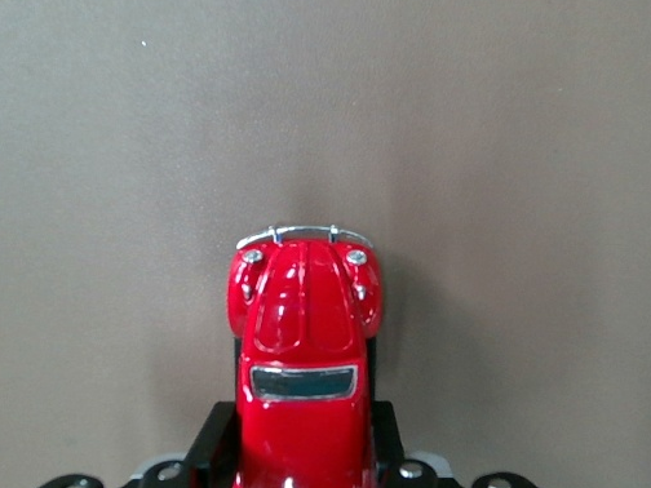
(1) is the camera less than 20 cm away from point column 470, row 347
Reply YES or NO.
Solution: YES.
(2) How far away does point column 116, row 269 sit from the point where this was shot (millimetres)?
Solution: 162 mm.
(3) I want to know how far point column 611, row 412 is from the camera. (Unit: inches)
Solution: 6.7 in.
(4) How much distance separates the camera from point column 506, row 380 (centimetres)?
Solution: 16.9 cm.
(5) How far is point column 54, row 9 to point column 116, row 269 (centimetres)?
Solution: 8.2 cm.
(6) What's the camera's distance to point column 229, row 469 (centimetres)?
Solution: 14.6 cm.
